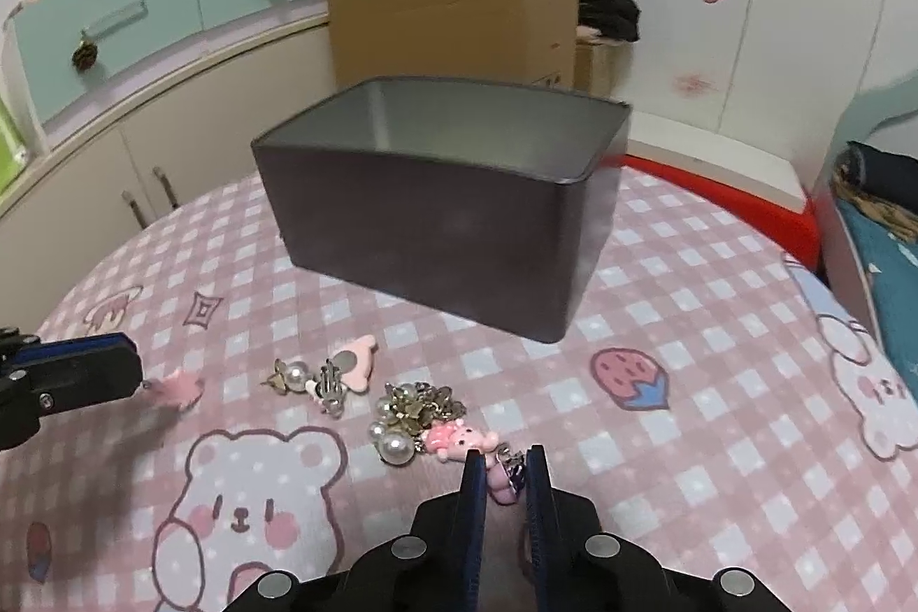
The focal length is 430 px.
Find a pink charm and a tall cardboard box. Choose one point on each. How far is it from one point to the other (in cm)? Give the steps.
Pink charm: pixel (453, 438), depth ~ 13.7 cm
Tall cardboard box: pixel (503, 27), depth ~ 56.9 cm
Difference in the image plane ~ 58.7 cm
Depth difference = 56.9 - 13.7 = 43.2 cm
Straight-line distance = sqrt(difference in the image plane**2 + depth difference**2) = sqrt(58.7**2 + 43.2**2) = 72.9 cm
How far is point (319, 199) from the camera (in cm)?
15.4
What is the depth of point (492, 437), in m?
0.14
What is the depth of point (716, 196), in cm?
98.2
